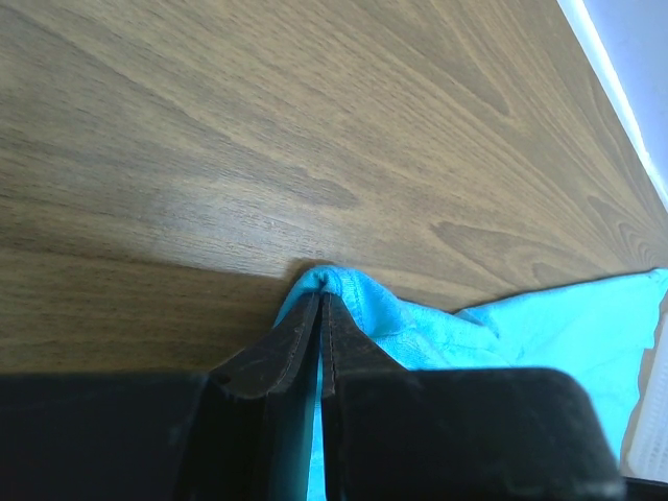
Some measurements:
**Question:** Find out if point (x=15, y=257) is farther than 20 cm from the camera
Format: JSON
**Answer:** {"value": false}

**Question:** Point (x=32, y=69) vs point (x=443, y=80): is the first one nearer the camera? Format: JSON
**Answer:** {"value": true}

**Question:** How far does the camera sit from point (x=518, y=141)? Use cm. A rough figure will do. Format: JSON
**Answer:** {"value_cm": 23}

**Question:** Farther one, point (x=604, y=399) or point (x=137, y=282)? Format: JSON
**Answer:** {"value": "point (x=604, y=399)"}

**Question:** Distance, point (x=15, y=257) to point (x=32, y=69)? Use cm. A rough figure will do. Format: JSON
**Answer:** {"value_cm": 4}

